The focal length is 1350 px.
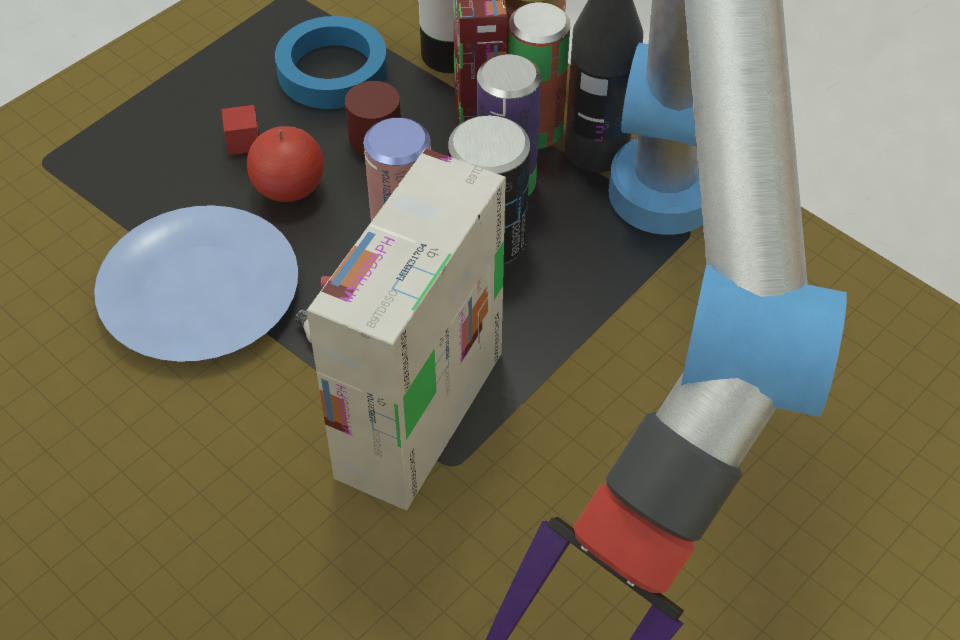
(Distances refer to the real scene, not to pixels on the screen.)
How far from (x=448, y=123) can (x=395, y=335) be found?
1.512ft

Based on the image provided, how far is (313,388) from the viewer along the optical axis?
1082 mm

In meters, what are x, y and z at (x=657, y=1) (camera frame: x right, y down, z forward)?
(0.128, -0.231, 0.974)

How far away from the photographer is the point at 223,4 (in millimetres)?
1375

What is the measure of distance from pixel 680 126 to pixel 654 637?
0.461 m

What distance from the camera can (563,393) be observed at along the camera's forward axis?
1.079 metres

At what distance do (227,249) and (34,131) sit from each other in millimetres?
249

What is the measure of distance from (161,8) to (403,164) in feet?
6.391

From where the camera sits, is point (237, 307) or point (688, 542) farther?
point (237, 307)

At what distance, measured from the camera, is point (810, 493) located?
1.023m

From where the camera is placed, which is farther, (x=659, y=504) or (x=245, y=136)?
(x=245, y=136)

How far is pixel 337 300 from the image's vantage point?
0.869 metres

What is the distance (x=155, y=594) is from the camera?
0.971 m

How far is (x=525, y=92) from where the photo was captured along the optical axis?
110.2 cm

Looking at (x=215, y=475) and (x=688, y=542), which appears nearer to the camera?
(x=688, y=542)

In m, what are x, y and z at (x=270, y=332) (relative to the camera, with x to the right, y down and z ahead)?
(-0.174, 0.010, 1.116)

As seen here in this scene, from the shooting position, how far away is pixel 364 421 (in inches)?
36.95
